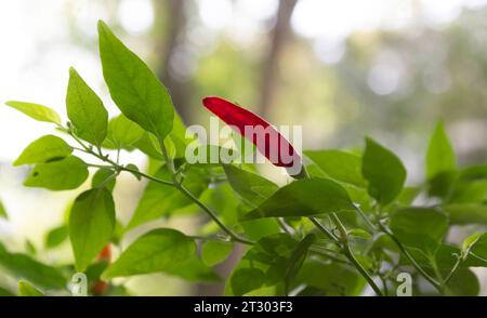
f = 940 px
Measured end to end, the green foliage at <134, 85> is approximately 0.047 m.
Measured end to end, the red chili pepper is approximately 0.042 m.
A gripper closing on the red chili pepper needs an opening of about 0.009 m.
The camera sees the green foliage at <134, 85> at a depth of 0.337 m.
